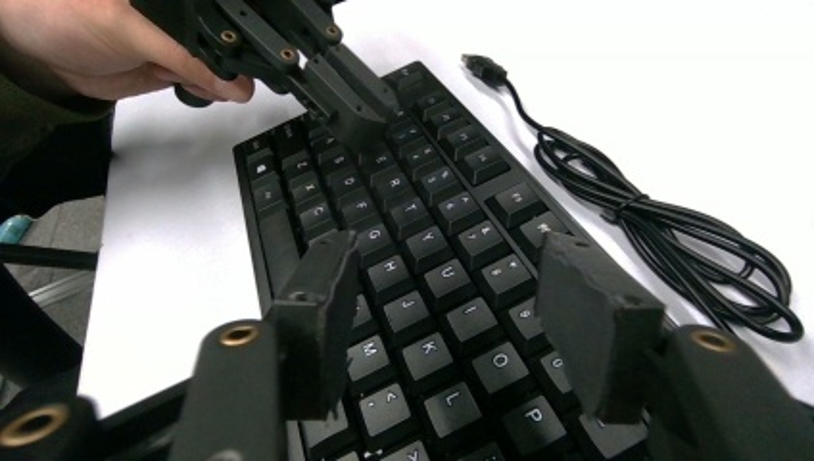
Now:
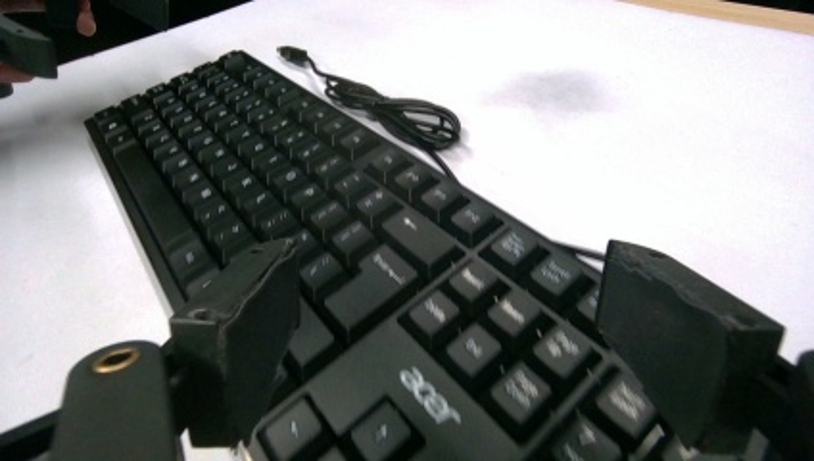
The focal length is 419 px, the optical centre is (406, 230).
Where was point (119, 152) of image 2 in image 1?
[266, 220]
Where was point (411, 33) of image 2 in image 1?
[663, 50]
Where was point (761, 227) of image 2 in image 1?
out of view
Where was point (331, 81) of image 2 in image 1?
[545, 136]
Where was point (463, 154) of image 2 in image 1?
[796, 351]
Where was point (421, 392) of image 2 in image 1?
out of view
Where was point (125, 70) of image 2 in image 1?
hidden
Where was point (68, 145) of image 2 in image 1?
[215, 171]
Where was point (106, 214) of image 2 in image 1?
[244, 303]
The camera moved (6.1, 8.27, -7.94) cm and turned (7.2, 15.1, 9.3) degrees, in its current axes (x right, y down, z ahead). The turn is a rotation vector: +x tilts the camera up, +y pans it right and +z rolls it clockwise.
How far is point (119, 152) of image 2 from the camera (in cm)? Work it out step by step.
Same point in image 1: (266, 220)
Lens distortion: small
Without the rotation = (266, 220) rotated by (-7.2, -15.1, -9.3) degrees = (131, 311)
Shift in y = 311 - 152 = 159 px
Pixels from centre = 311 - 230 = 81 px
Depth = (focal length × move down - pixels from centre × move ahead) / shift = (419 × 8.27 - 81 × (-7.94)) / 159 = (3465.13 - (-643.14)) / 159 = 4108.27 / 159 = 25.8 cm
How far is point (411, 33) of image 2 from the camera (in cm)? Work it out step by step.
Same point in image 1: (663, 50)
Lens distortion: small
Without the rotation = (663, 50) rotated by (-7.2, -15.1, -9.3) degrees = (499, 99)
Shift in x = 499 - 411 = 88 px
Pixels from centre = 499 - 406 = 93 px
Depth = (focal length × move right - pixels from centre × move ahead) / shift = (419 × 6.1 - 93 × (-7.94)) / 88 = (2555.9 - (-738.42)) / 88 = 3294.32 / 88 = 37.4 cm
